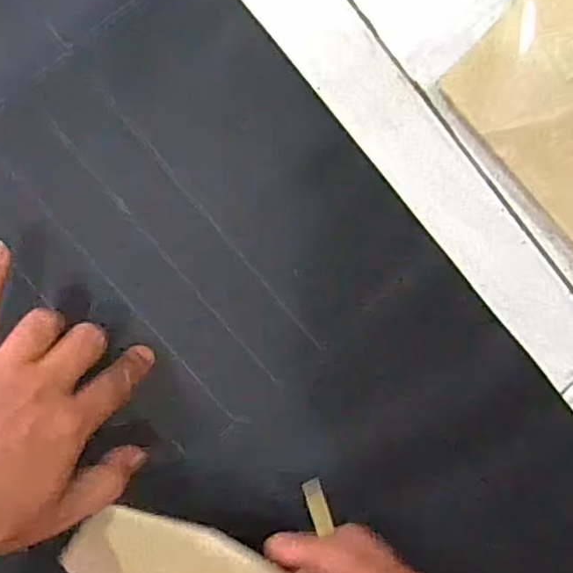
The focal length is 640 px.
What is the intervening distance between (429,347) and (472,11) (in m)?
0.226

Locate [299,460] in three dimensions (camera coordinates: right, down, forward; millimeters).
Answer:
(8, 112, 412)

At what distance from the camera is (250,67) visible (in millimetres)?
400

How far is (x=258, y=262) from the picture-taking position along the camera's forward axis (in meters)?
0.410

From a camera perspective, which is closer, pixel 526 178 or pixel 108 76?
pixel 108 76

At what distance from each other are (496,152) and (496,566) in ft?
0.930

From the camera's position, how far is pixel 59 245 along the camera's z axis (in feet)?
1.263

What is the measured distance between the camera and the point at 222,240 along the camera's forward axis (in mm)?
406

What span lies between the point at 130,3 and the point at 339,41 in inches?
5.23

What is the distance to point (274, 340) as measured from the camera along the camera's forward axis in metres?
0.412

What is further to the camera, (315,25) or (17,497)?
(315,25)

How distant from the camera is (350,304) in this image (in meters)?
0.421

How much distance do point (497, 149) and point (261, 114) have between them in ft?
0.535

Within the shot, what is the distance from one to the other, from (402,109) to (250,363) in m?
0.194

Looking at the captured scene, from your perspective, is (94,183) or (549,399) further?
(549,399)

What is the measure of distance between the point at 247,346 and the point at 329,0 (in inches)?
9.00

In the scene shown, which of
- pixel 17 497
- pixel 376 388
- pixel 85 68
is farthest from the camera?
pixel 376 388

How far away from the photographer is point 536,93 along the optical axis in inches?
16.75

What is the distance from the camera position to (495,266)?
0.440m

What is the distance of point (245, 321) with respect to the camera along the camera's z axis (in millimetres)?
410

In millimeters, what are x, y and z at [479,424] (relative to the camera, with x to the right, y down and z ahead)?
(134, 96, 447)

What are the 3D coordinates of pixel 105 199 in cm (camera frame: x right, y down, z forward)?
(-11.2, -5.4, 39.1)

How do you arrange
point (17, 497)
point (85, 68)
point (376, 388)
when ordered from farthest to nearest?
point (376, 388) > point (85, 68) > point (17, 497)
